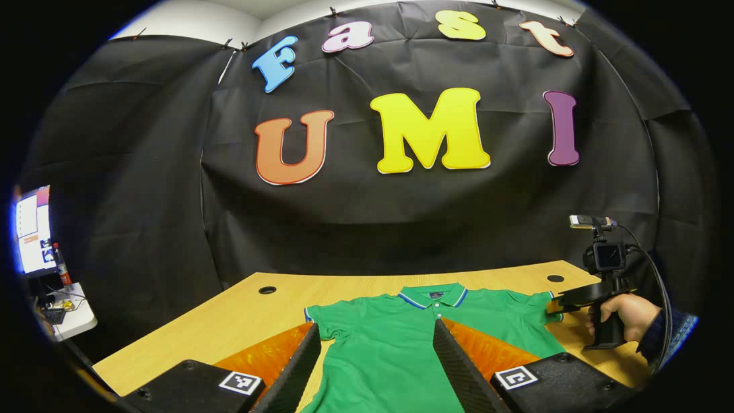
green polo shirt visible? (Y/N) Y
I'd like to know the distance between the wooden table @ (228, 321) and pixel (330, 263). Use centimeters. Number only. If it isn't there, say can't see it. 39.1
